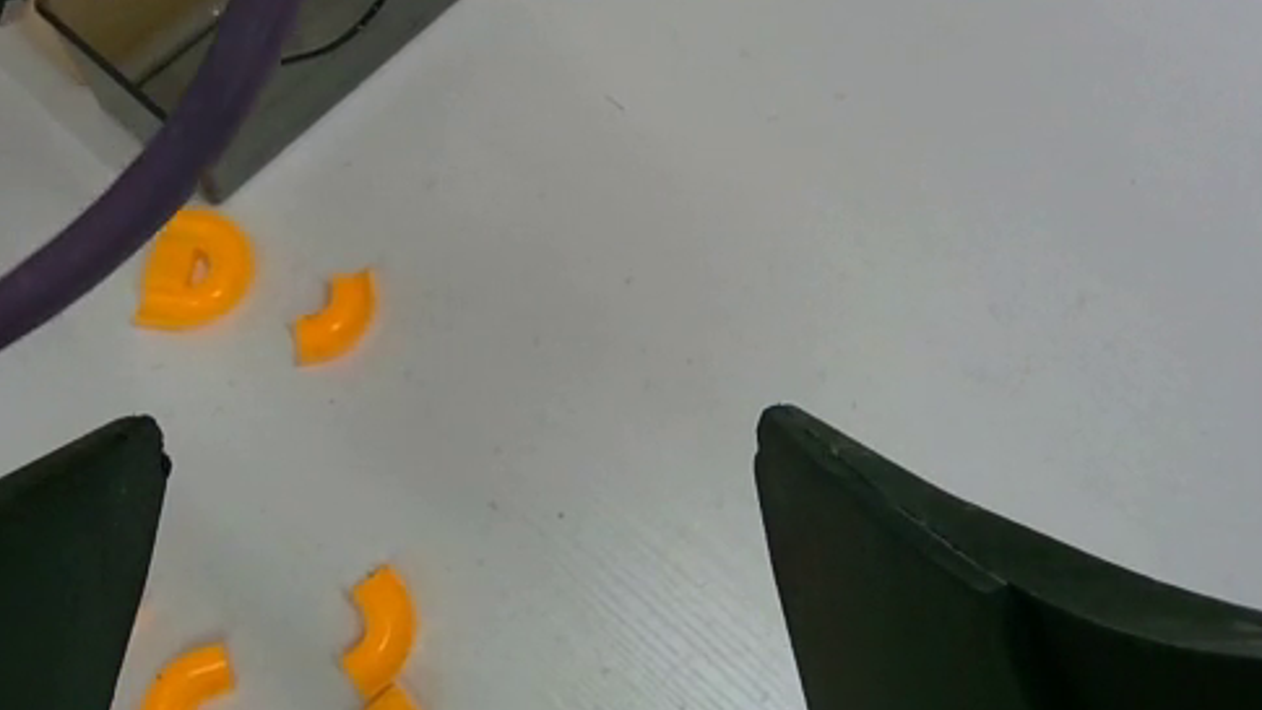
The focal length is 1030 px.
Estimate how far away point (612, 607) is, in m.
0.36
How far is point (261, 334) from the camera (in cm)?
38.6
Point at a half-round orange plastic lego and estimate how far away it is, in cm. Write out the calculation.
Pixel: (375, 659)
Edges: (371, 694), (390, 571)
Size in pixels = sqrt((390 - 371)**2 + (694 - 571)**2) = 124 px
True size ~ 4.0 cm
Distance from the camera = focal length * true size / size in pixels = 1030 * 4.0 / 124 = 33.2 cm
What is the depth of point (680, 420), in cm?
38.3
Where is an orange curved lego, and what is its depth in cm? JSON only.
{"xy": [204, 672], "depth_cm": 33.4}
